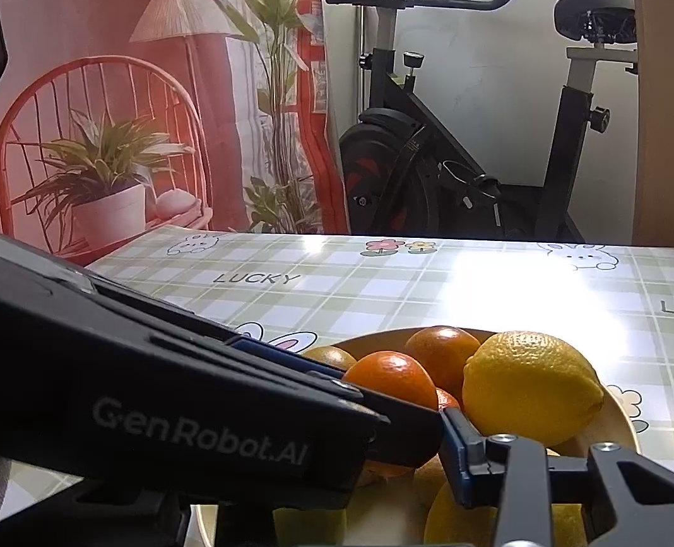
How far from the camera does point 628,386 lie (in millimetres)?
227

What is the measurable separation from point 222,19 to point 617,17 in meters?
0.755

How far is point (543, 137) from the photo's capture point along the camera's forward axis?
1200mm

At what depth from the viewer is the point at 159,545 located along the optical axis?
2.13 inches

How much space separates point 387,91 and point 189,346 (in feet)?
4.108

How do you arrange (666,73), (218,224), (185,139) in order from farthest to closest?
(218,224) > (185,139) > (666,73)

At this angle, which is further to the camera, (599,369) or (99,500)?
(599,369)

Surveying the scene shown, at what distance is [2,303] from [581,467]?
10.4 centimetres

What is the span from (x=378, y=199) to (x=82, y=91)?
88.1cm

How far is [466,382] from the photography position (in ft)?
0.676

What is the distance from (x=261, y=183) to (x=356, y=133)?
0.405 metres

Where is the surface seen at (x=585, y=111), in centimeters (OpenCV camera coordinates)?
(48.1, -33.0, 80.3)

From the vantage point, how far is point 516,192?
40.12 inches

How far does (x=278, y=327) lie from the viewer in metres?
0.359

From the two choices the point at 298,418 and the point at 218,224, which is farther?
the point at 218,224

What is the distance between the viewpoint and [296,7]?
103.6cm

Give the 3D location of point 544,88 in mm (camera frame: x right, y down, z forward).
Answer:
(554, -518, 1135)

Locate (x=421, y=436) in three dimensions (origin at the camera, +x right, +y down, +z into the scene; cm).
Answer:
(2.2, 4.4, 12.0)

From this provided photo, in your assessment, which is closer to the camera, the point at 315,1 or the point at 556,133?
the point at 556,133

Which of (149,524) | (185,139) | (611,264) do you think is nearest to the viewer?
(149,524)

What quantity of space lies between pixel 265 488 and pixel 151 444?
2.1 centimetres

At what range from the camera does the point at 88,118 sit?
689mm

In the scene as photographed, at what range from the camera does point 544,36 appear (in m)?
1.062
